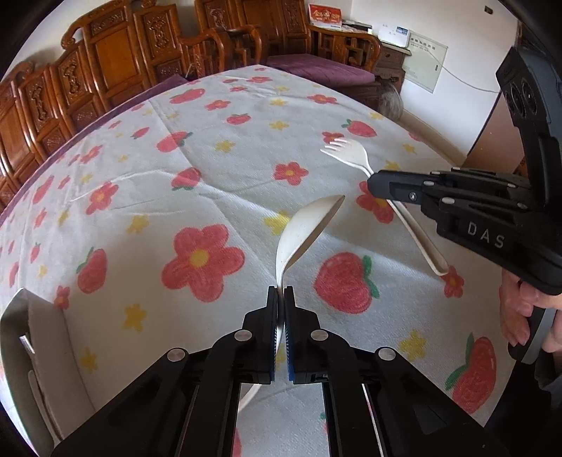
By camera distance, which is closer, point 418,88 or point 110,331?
point 110,331

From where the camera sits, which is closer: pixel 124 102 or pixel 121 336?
pixel 121 336

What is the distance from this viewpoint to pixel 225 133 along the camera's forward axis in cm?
25.6

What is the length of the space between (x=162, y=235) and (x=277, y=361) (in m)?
0.143

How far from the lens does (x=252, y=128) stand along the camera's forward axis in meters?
0.262

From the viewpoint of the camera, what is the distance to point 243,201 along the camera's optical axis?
195 millimetres

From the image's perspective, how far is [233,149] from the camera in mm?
237

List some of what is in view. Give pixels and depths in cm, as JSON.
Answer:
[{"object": "spoon", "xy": [309, 229], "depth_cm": 11.6}]

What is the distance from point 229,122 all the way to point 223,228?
0.610ft

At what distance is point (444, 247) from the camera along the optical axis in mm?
173

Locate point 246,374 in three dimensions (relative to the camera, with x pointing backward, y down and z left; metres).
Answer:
(-0.064, 0.047, 0.012)

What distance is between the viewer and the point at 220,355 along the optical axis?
2.58 inches

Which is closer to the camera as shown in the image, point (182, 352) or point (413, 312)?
point (182, 352)

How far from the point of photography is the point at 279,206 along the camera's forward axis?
192 millimetres

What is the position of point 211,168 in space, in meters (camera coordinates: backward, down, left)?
(-0.219, -0.077, 0.076)

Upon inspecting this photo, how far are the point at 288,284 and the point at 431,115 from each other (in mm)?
1719

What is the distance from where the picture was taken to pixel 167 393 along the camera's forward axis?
4.6cm

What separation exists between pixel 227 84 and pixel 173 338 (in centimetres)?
47.3
